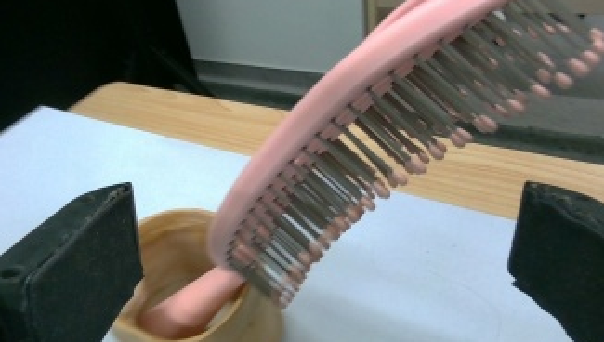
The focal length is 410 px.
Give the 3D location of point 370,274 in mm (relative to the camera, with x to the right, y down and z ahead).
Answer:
(42, 63, 249)

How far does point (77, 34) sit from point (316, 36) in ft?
2.653

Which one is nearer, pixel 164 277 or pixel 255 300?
pixel 255 300

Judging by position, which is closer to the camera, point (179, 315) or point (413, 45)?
point (413, 45)

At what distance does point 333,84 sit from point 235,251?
0.180 ft

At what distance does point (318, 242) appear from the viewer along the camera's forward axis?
4.31 inches

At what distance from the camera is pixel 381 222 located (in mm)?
278

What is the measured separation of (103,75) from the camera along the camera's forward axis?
1467 mm

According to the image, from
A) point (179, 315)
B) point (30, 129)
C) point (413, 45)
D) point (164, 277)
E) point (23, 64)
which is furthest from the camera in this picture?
point (23, 64)

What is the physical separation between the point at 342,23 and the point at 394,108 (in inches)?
51.62

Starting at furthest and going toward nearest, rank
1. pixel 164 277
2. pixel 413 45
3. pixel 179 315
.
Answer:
pixel 164 277
pixel 179 315
pixel 413 45

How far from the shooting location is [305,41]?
1.410 m

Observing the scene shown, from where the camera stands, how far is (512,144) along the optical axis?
1252 mm

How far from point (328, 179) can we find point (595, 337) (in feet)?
0.199

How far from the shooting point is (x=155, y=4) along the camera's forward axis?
1.308 metres

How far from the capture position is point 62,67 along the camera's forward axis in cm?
131.9

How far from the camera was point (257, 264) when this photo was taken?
11.8 cm

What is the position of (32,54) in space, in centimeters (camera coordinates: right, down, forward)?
(-84.0, -36.3, 122.3)

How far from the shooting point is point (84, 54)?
137.5 cm

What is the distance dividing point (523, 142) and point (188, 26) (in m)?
1.261

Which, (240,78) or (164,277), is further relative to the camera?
(240,78)

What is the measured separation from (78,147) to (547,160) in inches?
16.76

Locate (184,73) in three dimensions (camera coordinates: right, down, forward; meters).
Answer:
(-0.424, -0.354, 1.449)
